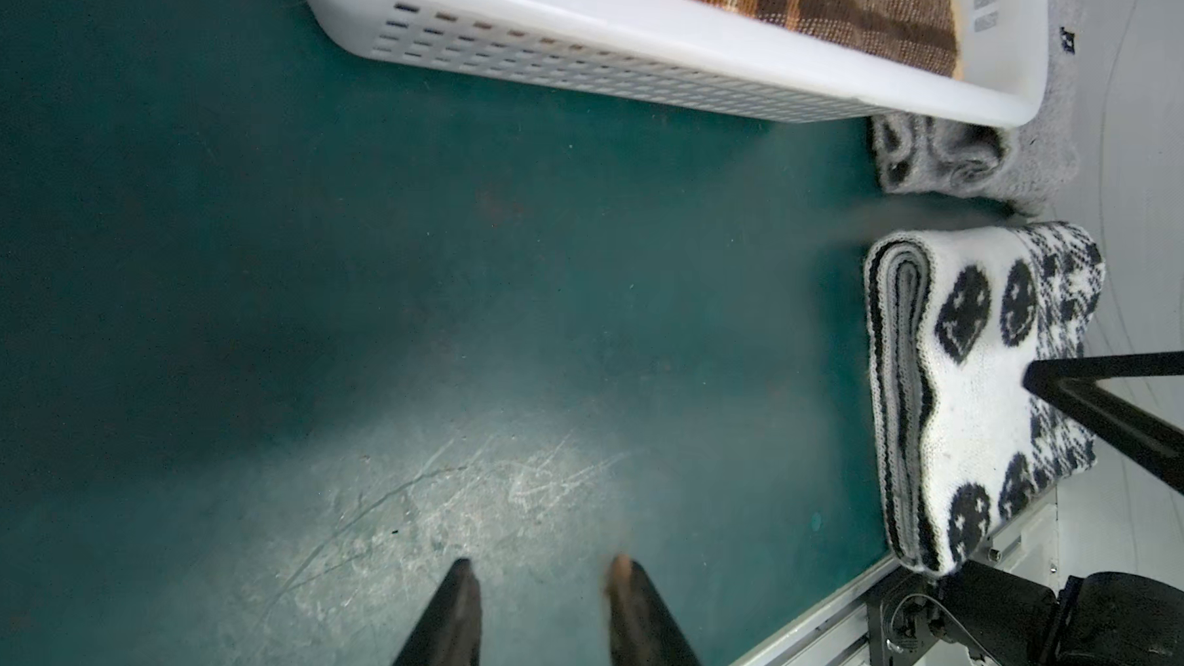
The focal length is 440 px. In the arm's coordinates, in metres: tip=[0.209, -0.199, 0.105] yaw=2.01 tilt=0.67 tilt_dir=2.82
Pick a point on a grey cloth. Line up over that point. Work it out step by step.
Grey cloth: at (981, 173)
Spot straight below the gripper: (438, 474)
Gap right in the picture ≈ 0.352 m
Gap up in the picture ≈ 0.154 m
Picture right, in the arm's axes = (cos(yaw), sin(yaw)) = (cos(2.01), sin(2.01)) = (-0.425, 0.905)
Picture up, in the arm's axes = (-sin(yaw), cos(yaw)) = (-0.905, -0.425)
Move = gap right * picture right + gap up * picture up = 0.352 * (-0.425, 0.905) + 0.154 * (-0.905, -0.425) = (-0.289, 0.253) m
New position = tip + move = (0.209, -0.199) + (-0.289, 0.253) = (-0.080, 0.054) m
Length of the move = sqrt((-0.289)^2 + 0.253^2) = 0.384 m
Already lined up (within 0.02 m)? 0.384 >= 0.02, so no
